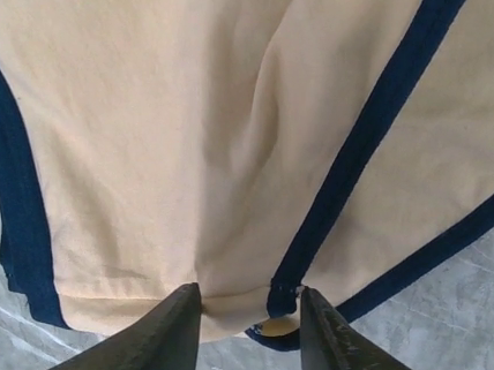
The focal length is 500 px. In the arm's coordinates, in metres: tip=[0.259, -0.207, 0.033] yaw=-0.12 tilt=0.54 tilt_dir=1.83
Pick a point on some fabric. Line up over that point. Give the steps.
Fabric: at (269, 125)
Where the gripper would land: (257, 283)
Gap right in the picture ≈ 0.003 m
Gap up in the picture ≈ 0.049 m
Picture right, in the arm's axes = (cos(yaw), sin(yaw)) = (cos(-0.12), sin(-0.12)) = (0.993, -0.120)
Picture up, in the arm's axes = (-sin(yaw), cos(yaw)) = (0.120, 0.993)
Move = gap right × picture right + gap up × picture up = 0.003 × (0.993, -0.120) + 0.049 × (0.120, 0.993) = (0.009, 0.048) m
New position = tip + move = (0.259, -0.207) + (0.009, 0.048) = (0.268, -0.159) m
Distance to move = √(0.009² + 0.048²) = 0.049 m
Lined up before moving (within 0.02 m)? 0.049 ≥ 0.02, so no
